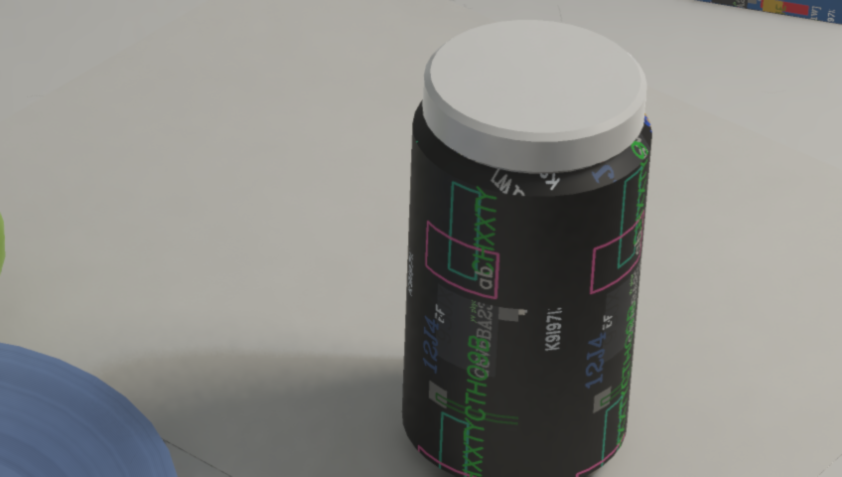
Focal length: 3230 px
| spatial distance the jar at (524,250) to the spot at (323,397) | 5.1 inches. |
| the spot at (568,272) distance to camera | 39.7 inches. |
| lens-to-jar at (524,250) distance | 39.4 inches. |
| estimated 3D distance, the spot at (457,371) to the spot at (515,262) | 2.0 inches. |
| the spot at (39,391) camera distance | 42.3 inches. |
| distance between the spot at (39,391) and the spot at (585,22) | 13.2 inches. |
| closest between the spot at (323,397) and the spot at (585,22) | The spot at (323,397). |
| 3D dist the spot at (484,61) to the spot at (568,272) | 2.8 inches. |
